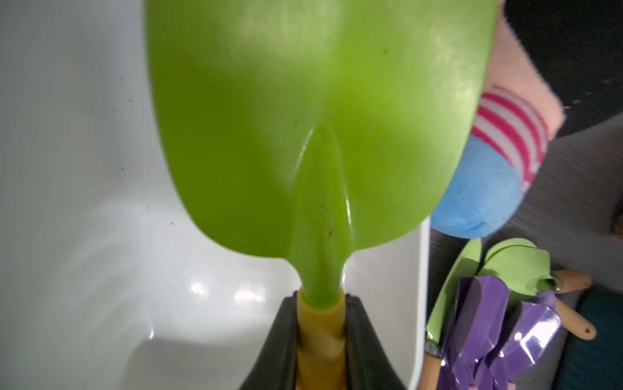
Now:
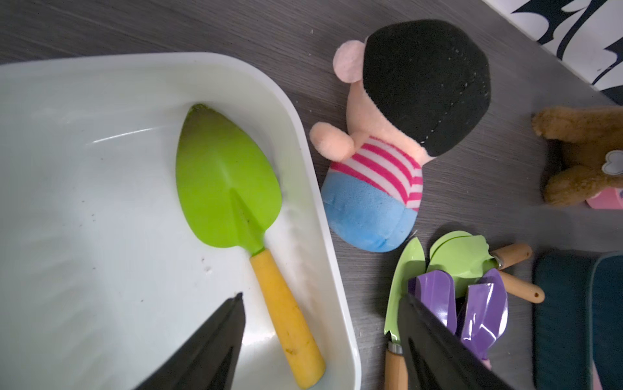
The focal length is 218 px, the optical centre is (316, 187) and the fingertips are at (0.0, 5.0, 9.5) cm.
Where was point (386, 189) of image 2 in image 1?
[509, 157]
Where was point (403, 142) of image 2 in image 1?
[542, 101]
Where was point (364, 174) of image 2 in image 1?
[482, 129]
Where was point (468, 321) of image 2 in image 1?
[511, 338]
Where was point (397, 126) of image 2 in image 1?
[545, 75]
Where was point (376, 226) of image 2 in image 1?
[481, 202]
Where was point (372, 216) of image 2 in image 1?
[480, 188]
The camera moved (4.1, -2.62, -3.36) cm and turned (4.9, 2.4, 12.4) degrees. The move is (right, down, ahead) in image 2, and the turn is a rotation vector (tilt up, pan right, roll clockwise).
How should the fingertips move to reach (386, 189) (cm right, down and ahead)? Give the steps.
In image 1: (509, 157)
Lens distortion: small
Corrected for the turn = (509, 157) rotated by (-4.9, -2.4, -12.4) degrees = (482, 139)
Disparity in x = 482 - 386 = 96 px
Pixels from centre = 482 - 316 = 166 px
Depth = (focal length · move right - pixels from centre · move ahead) / disparity = (218 · 4.1 - 166 · (-3.36)) / 96 = (893.8 - (-557.76)) / 96 = 1451.56 / 96 = 15.1 cm
Right of the camera = (x - centre x) · depth / focal length = (386 - 316) · 15.1 / 218 = 4.8 cm
Down from the camera = (y - centre y) · depth / focal length = (189 - 187) · 15.1 / 218 = 0.1 cm
From the fingertips = (right, down, depth) - fingertips = (4.8, 0.1, 15.1) - (0.0, 5.0, 9.5) = (4.8, -4.9, 5.6) cm
Between the fingers? no
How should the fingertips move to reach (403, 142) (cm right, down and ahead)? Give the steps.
In image 1: (542, 101)
Lens distortion: small
Corrected for the turn = (542, 101) rotated by (-4.9, -2.4, -12.4) degrees = (497, 83)
Disparity in x = 497 - 403 = 94 px
Pixels from centre = 497 - 316 = 181 px
Depth = (focal length · move right - pixels from centre · move ahead) / disparity = (218 · 4.1 - 181 · (-3.36)) / 94 = (893.8 - (-608.16)) / 94 = 1501.96 / 94 = 16.0 cm
Right of the camera ≈ 6.4 cm
Down from the camera ≈ -3.1 cm
From the fingertips = (right, down, depth) - fingertips = (6.4, -3.1, 16.0) - (0.0, 5.0, 9.5) = (6.4, -8.1, 6.5) cm
Between the fingers? no
